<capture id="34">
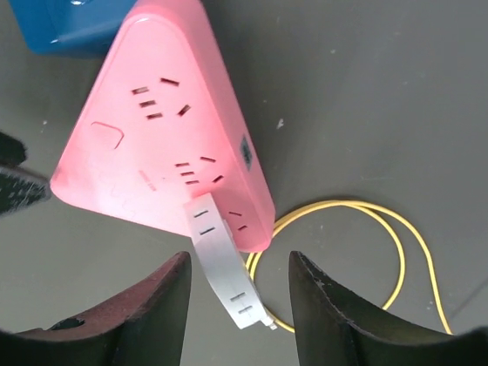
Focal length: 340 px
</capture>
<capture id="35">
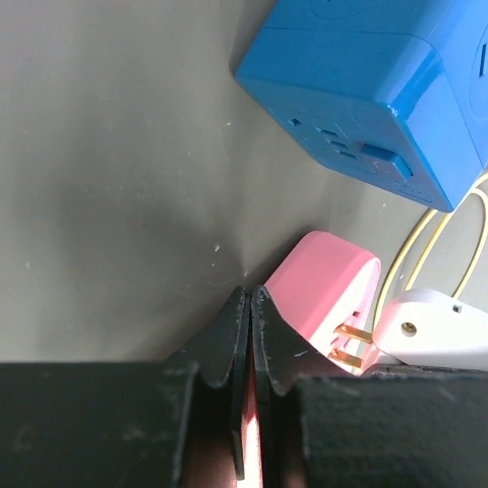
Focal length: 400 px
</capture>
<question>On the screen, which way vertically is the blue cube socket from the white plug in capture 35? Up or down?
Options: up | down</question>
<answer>up</answer>
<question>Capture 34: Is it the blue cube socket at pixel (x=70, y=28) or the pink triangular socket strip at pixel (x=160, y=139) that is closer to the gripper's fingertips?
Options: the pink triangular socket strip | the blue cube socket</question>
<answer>the pink triangular socket strip</answer>
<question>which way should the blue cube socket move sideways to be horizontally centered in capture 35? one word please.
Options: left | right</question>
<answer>left</answer>
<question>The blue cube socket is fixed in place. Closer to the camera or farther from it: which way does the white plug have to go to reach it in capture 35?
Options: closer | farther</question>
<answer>closer</answer>
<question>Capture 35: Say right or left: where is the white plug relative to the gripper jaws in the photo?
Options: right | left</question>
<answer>right</answer>
